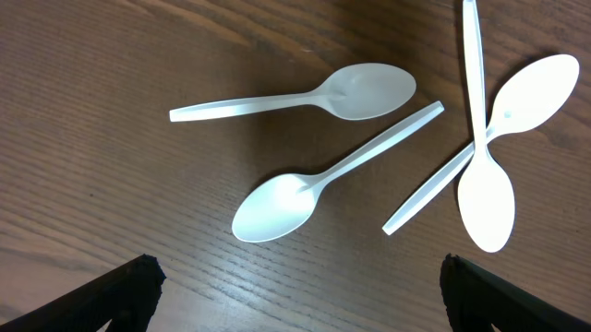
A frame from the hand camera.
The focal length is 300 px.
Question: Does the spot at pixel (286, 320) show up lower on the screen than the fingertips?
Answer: Yes.

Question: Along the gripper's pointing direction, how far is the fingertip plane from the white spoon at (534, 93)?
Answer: Still 0.133 m.

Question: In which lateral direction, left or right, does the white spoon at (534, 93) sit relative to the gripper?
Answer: Hmm, right.

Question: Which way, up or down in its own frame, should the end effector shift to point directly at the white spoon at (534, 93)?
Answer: It's up.

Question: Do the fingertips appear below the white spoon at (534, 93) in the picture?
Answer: Yes.

